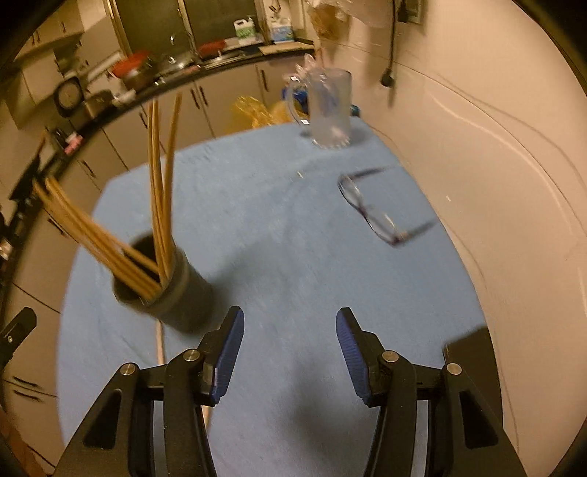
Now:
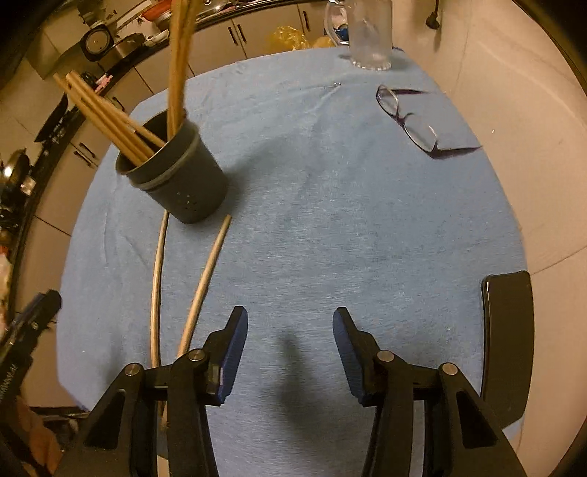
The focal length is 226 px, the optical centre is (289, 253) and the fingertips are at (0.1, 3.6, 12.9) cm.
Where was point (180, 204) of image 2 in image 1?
[177, 319]
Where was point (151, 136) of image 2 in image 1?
[140, 258]
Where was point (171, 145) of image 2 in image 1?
[169, 282]
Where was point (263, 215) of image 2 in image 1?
[250, 324]
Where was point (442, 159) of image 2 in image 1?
[402, 245]
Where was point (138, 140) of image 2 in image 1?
[132, 266]
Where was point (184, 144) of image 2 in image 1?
[178, 271]
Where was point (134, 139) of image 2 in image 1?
[128, 265]
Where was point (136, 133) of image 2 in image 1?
[125, 255]
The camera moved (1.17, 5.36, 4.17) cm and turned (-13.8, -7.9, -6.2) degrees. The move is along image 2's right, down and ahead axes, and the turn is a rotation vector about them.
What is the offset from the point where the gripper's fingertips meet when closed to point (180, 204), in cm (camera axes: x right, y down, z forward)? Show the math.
In image 1: (177, 319)
Lens distortion: too large to triangulate
Estimated depth ≈ 19.4 cm
Right of the camera ≈ -10.4 cm
Down from the camera ≈ -4.7 cm
Offset = (right, down, depth) − fingertips = (-10.4, -4.7, 19.4) − (0.1, 3.6, 12.9) = (-10.5, -8.3, 6.5) cm
Is that point where the fingertips would close? no
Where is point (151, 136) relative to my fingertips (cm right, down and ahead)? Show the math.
In image 1: (140, 258)
Lens distortion: too large to triangulate
Estimated depth ≈ 16.6 cm
Right of the camera ≈ -13.3 cm
Down from the camera ≈ -11.3 cm
Offset = (right, down, depth) − fingertips = (-13.3, -11.3, 16.6) − (0.1, 3.6, 12.9) = (-13.4, -14.9, 3.7) cm
Is that point where the fingertips would close? no
